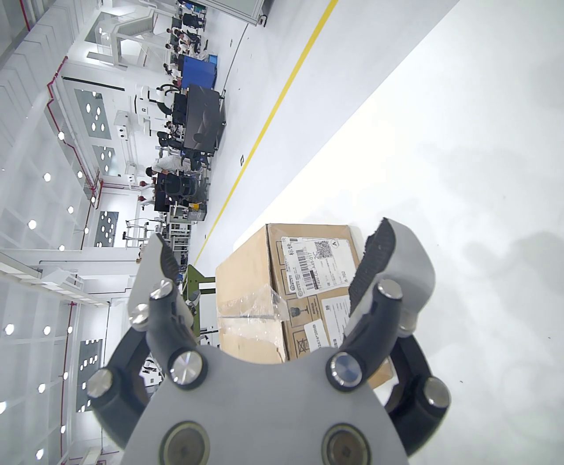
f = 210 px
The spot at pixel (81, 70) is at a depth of 4.48 m.
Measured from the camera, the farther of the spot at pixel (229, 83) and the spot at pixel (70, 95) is the spot at pixel (70, 95).
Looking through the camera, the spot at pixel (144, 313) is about 0.08 m away.
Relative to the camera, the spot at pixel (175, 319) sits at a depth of 0.08 m.
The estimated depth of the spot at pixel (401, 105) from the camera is 0.28 m.
